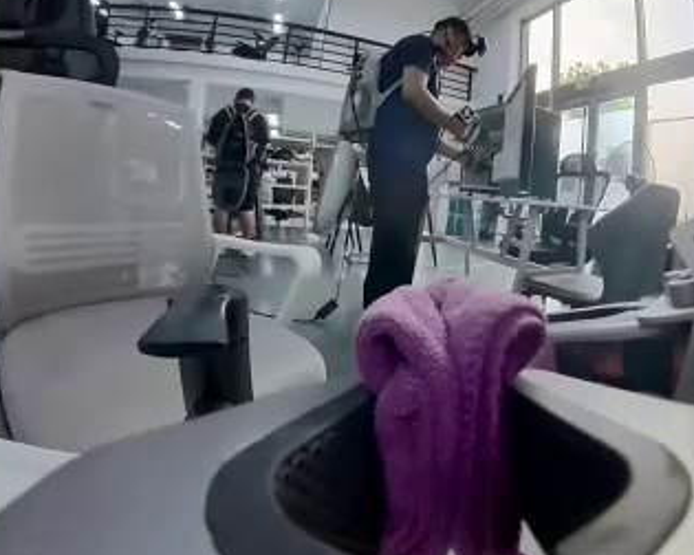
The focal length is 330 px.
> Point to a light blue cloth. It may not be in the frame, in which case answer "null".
null
